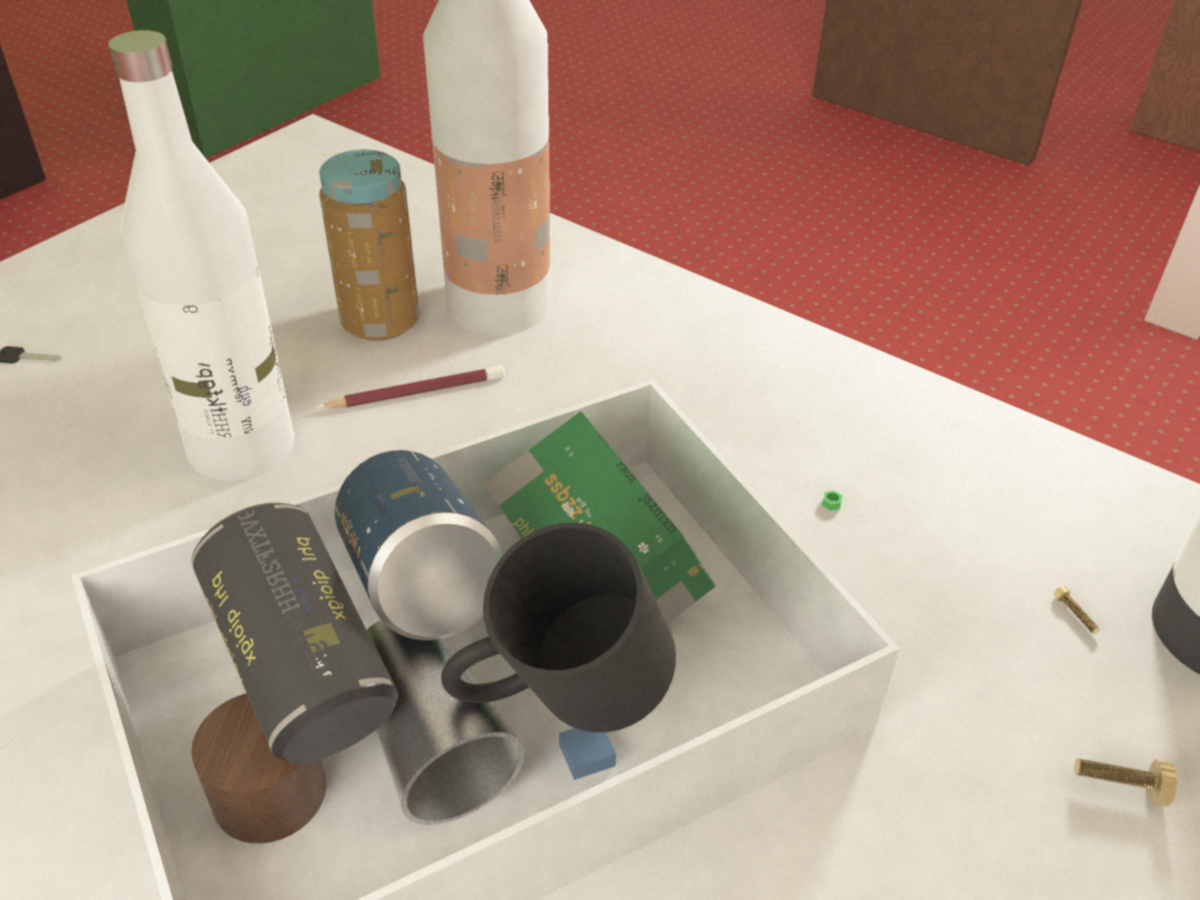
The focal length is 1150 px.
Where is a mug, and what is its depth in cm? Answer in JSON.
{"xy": [569, 625], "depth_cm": 63.8}
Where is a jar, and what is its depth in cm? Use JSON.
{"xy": [369, 243], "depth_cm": 87.1}
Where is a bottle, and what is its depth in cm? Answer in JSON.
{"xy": [197, 280], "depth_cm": 70.4}
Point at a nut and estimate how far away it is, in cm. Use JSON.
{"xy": [832, 496], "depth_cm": 80.9}
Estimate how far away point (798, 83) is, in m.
2.77
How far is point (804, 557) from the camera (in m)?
0.67
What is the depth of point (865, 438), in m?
0.86
